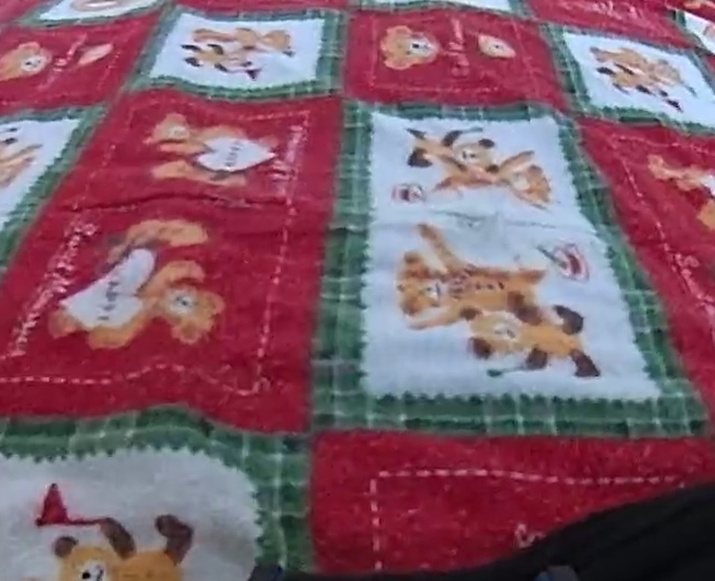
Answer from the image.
(1) I want to know how far the bedspread at pixel (210, 238) is from the camera. Tell me briefly.
Solution: Roughly 7.5 inches from the viewpoint.
